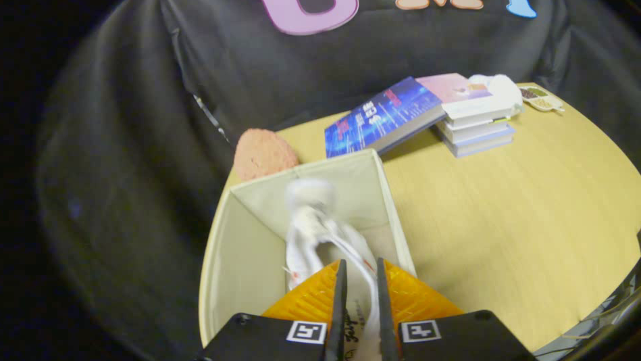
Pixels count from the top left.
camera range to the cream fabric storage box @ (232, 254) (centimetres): 23.2
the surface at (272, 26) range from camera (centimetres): 50.4
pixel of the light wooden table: (535, 213)
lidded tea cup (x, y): lidded tea cup not visible
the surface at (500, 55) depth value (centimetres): 47.8
